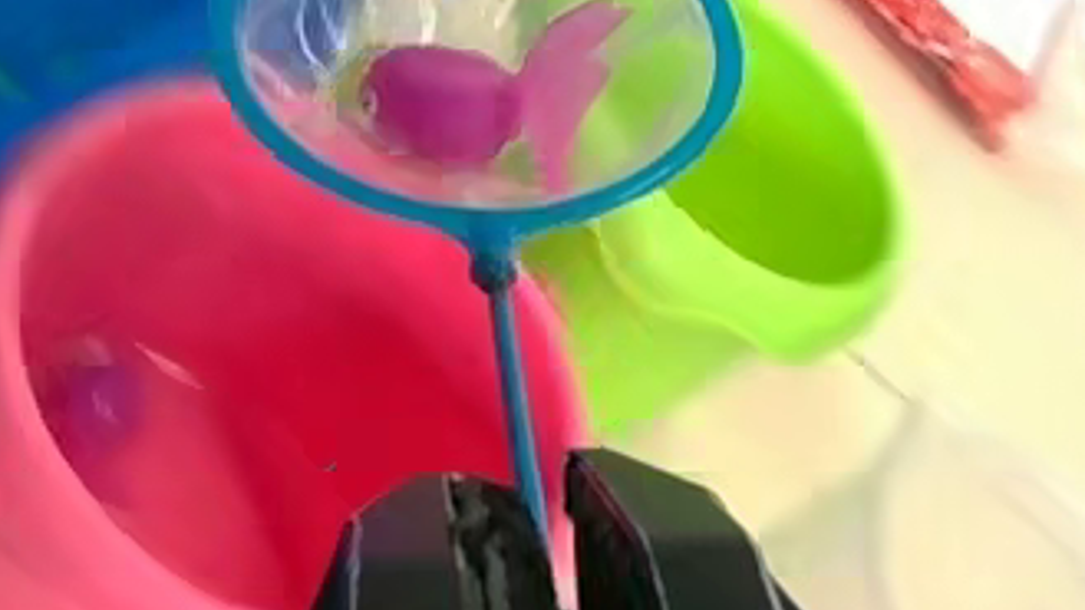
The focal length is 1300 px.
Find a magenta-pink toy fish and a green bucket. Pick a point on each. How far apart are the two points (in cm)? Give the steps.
Magenta-pink toy fish: at (453, 107), depth ≈ 17.9 cm
Green bucket: at (717, 285), depth ≈ 28.6 cm
Offset across the image ≈ 6.1 cm
Depth offset = 28.6 - 17.9 = 10.7 cm
Distance = √(offset across the image² + depth offset²) = √(6.1² + 10.7²) = 12.3 cm
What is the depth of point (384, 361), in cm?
26.2
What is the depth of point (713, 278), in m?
0.285
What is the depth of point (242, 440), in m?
0.281
